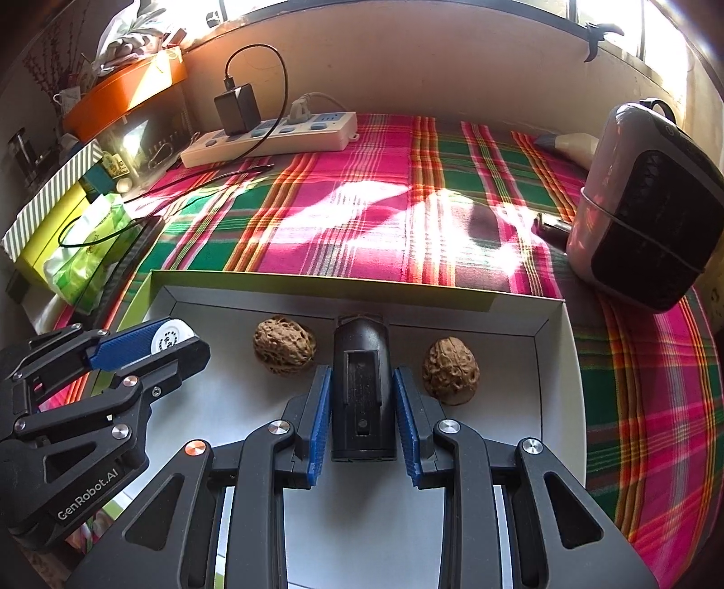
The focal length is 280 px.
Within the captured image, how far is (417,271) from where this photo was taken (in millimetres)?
168

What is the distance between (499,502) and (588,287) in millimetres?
153

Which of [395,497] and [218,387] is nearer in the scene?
[395,497]

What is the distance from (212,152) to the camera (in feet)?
0.976

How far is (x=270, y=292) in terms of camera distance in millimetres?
141

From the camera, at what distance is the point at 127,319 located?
127 mm

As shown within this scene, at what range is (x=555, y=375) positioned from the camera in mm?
105

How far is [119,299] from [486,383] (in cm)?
29.3

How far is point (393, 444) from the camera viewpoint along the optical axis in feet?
0.317

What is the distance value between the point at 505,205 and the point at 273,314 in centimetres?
20.0

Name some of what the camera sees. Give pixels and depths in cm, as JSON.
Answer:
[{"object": "shallow white tray", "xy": [554, 363], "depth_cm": 10.8}, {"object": "walnut", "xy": [284, 345], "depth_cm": 11.5}]

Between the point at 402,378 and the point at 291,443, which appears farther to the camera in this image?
the point at 402,378

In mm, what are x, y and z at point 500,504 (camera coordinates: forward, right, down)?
(92, 65, 92)

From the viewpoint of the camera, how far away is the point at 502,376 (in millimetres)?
125

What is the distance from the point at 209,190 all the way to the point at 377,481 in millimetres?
314

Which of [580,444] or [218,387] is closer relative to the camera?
[580,444]

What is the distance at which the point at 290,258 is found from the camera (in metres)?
0.183

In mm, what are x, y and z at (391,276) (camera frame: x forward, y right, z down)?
(167, 19, -17)
